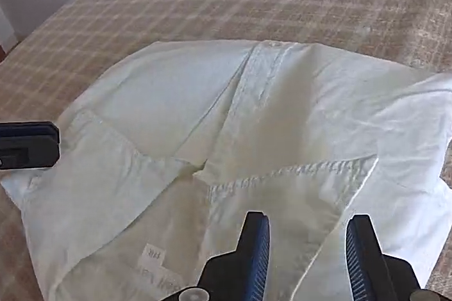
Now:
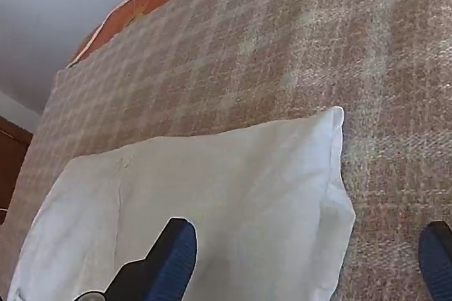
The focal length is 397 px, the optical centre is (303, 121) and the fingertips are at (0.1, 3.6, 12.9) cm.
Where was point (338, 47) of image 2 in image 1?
[437, 55]
